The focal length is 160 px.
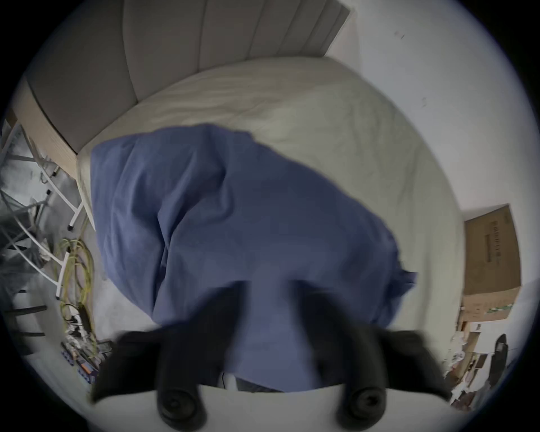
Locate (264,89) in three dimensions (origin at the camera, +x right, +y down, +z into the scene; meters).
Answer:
(-0.010, -0.247, 0.245)

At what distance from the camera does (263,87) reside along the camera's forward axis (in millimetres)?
246

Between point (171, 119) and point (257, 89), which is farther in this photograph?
point (257, 89)

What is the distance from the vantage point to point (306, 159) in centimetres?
21.7

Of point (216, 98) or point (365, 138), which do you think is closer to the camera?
point (216, 98)

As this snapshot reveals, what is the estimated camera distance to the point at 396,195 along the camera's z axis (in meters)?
0.264

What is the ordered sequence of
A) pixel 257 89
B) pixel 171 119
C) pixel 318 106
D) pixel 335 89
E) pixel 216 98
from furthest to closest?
pixel 335 89, pixel 318 106, pixel 257 89, pixel 216 98, pixel 171 119

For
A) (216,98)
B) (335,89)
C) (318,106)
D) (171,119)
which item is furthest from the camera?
(335,89)

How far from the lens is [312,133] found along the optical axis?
0.238 metres

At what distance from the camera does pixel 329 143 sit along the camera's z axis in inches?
9.55

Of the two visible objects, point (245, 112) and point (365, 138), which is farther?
point (365, 138)

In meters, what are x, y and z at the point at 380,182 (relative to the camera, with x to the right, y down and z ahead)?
(0.210, -0.065, 0.255)

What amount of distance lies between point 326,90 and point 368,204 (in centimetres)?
30.9

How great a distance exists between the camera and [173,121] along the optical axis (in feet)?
0.591

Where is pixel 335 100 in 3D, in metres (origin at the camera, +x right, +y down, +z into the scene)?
(0.156, -0.279, 0.299)

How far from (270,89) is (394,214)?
0.341 m

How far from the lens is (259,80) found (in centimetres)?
25.1

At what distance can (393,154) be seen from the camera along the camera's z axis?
0.310 meters

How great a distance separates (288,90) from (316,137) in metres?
0.138

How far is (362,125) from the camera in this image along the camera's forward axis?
11.85 inches

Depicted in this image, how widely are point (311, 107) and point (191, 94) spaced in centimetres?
22.5

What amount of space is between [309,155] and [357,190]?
0.095m

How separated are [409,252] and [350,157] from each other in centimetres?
22.7
